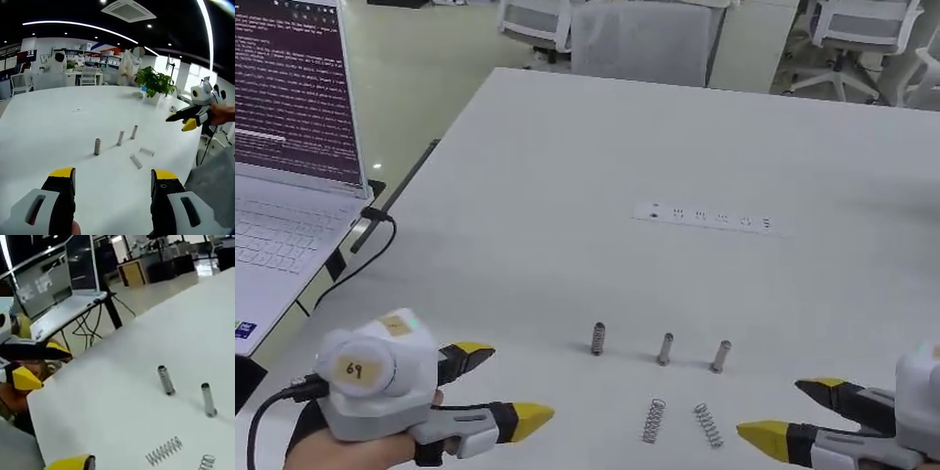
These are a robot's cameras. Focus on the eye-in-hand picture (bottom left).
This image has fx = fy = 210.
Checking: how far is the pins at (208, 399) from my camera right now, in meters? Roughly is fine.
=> 0.26 metres
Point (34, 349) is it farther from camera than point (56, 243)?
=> no
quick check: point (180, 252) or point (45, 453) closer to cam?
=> point (45, 453)
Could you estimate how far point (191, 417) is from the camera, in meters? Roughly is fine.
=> 0.29 metres
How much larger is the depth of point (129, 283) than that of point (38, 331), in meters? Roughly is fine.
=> 4.54 metres
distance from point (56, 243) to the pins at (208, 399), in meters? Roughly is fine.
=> 6.46 metres
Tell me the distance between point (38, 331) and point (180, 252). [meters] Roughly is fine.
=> 5.20 metres
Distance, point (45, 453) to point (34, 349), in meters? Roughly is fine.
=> 0.20 metres
